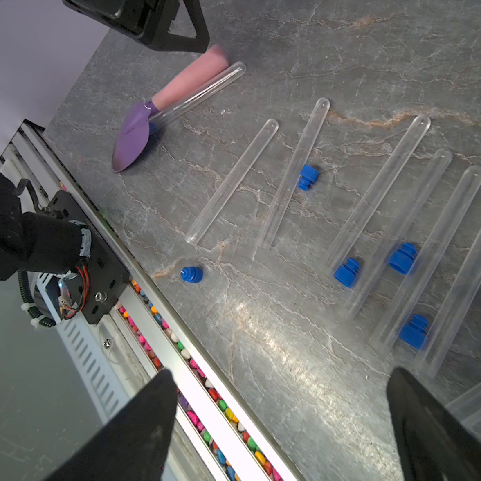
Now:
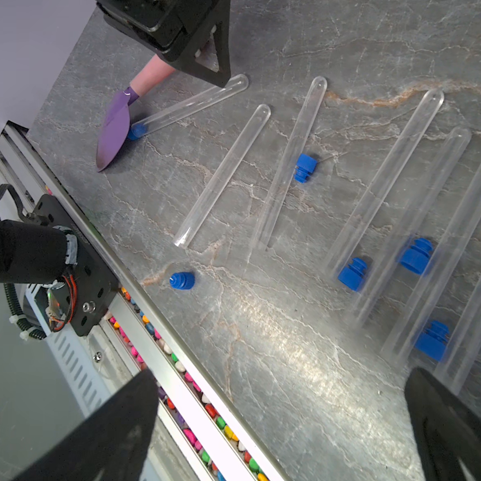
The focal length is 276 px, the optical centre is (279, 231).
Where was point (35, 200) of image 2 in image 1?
[50, 195]
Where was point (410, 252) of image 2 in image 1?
[397, 255]
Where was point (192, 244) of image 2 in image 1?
[202, 242]
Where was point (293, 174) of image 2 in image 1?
[297, 182]
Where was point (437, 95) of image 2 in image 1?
[425, 120]
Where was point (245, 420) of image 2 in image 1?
[245, 402]
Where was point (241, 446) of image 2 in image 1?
[241, 427]
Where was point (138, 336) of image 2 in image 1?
[146, 325]
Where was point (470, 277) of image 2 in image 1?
[447, 278]
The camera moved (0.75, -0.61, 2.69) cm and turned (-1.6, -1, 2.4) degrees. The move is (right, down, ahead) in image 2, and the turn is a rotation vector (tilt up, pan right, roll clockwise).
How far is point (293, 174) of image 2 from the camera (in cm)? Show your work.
Same point in image 1: (297, 182)
Lens distortion: small
Corrected for the turn = (297, 182) rotated by (1.6, 1, -2.4) degrees = (300, 173)
Parallax in x = 300 − 293 = 7 px, too small to triangulate
Depth ≈ 24.2 cm
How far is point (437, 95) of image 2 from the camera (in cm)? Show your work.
Same point in image 1: (425, 120)
Lens distortion: small, but non-square pixels can throw off triangulation
Depth ≈ 20.5 cm
